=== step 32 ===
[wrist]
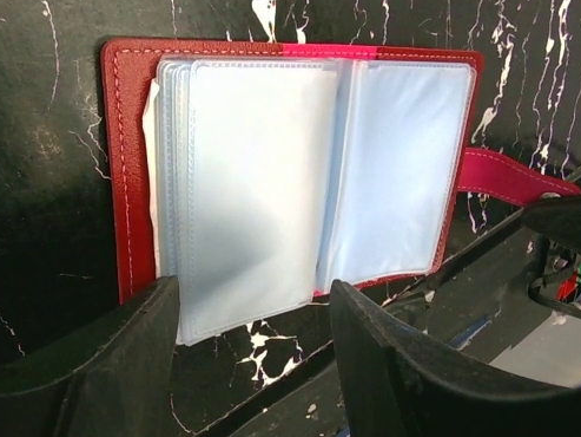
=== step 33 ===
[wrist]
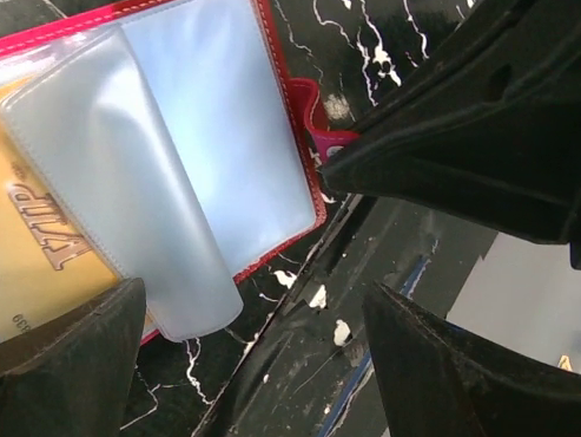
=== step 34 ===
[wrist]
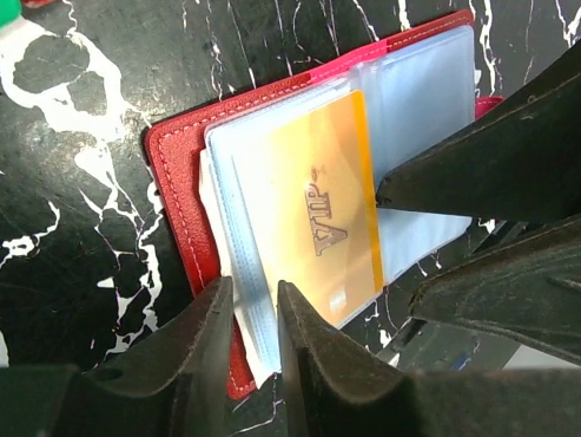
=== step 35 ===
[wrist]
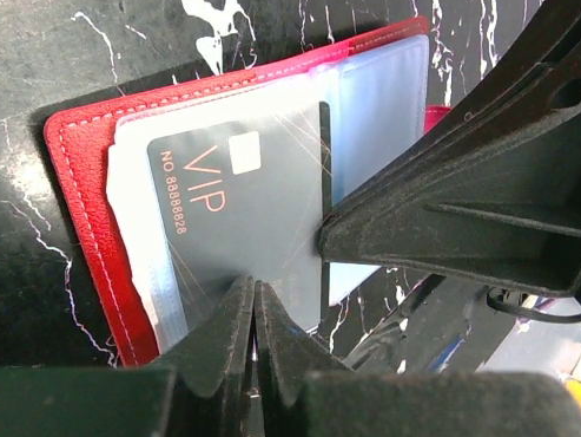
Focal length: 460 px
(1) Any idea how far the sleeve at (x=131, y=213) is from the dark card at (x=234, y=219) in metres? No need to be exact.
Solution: 0.03 meters.
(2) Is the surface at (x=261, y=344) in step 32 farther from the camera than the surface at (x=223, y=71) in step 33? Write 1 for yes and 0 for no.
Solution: 1
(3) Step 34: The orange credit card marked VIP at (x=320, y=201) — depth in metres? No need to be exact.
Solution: 0.16 meters.
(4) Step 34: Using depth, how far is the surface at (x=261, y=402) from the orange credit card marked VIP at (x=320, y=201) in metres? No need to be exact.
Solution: 0.09 meters.
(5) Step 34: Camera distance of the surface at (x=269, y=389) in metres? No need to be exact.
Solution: 0.18 meters.
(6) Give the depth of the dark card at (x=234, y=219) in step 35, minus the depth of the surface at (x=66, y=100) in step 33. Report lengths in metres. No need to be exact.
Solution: 0.02 meters.
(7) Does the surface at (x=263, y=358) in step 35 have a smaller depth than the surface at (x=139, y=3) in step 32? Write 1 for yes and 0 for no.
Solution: 1
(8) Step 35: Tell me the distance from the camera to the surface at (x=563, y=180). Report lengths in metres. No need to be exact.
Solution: 0.14 meters.
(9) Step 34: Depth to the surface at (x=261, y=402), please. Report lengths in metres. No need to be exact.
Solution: 0.18 meters.
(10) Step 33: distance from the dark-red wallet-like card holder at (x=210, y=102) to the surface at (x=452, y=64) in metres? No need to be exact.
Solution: 0.07 meters.
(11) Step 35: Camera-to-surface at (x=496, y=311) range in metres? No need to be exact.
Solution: 0.39 meters.
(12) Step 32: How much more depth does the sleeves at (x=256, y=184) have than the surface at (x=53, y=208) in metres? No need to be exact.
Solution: 0.03 meters.
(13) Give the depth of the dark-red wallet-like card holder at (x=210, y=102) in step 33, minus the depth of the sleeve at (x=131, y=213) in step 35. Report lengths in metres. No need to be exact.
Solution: 0.03 meters.
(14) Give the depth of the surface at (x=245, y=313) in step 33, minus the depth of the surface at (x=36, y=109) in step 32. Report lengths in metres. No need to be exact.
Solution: 0.08 meters.
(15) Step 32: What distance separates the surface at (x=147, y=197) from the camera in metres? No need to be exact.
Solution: 0.14 meters.
